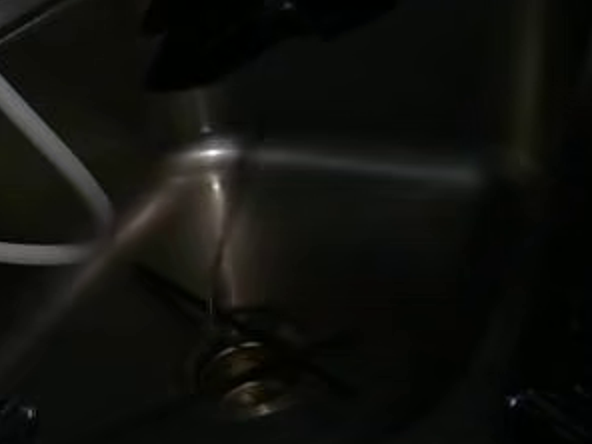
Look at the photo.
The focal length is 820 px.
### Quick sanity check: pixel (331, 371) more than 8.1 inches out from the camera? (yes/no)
Yes

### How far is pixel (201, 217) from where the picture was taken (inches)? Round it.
24

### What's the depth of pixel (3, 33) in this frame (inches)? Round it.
20

